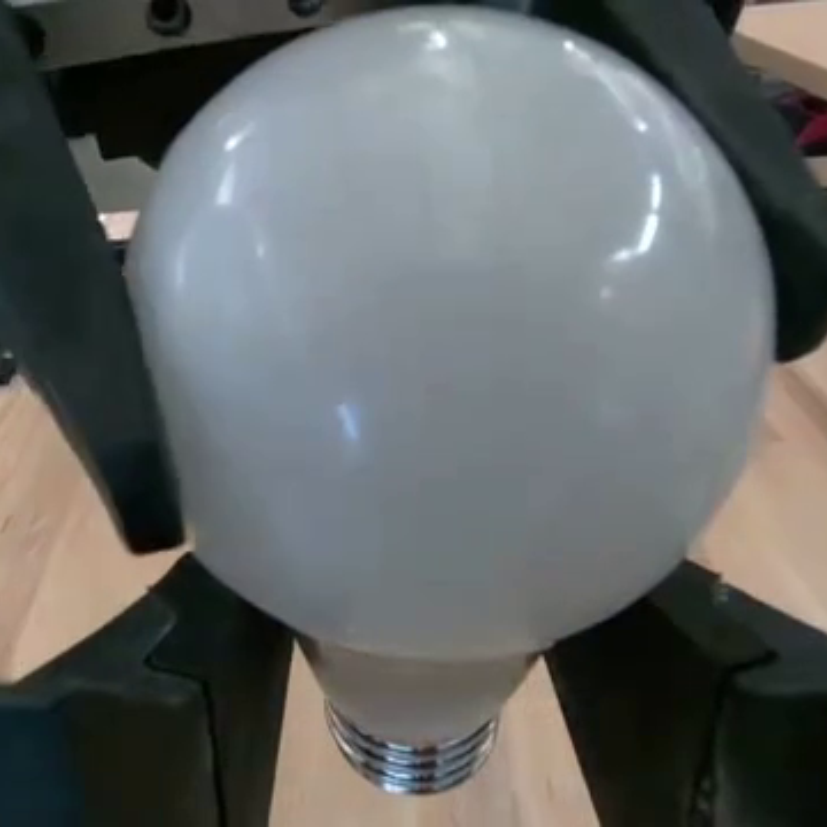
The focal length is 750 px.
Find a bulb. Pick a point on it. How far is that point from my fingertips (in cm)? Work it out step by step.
Where the fingertips would meet: at (413, 541), depth ≈ 10.9 cm
Bulb: at (451, 272), depth ≈ 5.1 cm
Ahead = object depth − fingertip depth = 5.1 − 10.9 = -5.8 cm
Right of the fingertips ≈ -0.3 cm
Down from the fingertips ≈ -2.8 cm
Distance = √(ahead² + right² + down²) = √((-5.8)² + (-0.3)² + (-2.8)²) = 6.4 cm
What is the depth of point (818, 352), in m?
0.47
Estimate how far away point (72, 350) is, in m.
0.06
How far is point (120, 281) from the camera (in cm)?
6.4
